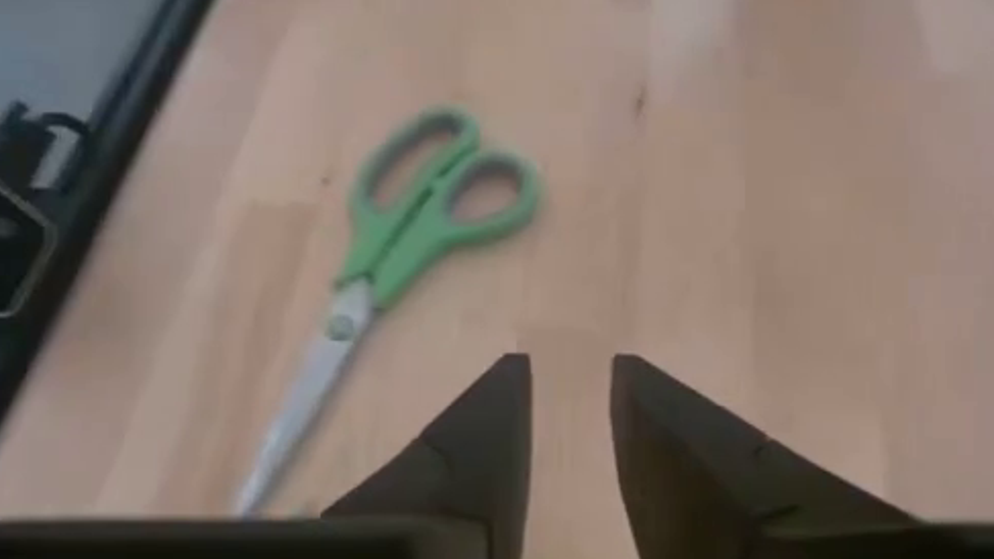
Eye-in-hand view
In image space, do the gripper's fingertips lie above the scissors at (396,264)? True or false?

False.

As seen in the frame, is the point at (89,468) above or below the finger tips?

Below.

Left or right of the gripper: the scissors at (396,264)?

Left.

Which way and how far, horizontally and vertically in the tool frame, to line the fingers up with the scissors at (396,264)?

Left 5.8 cm, then down 3.2 cm.

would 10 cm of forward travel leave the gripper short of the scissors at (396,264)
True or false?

True.

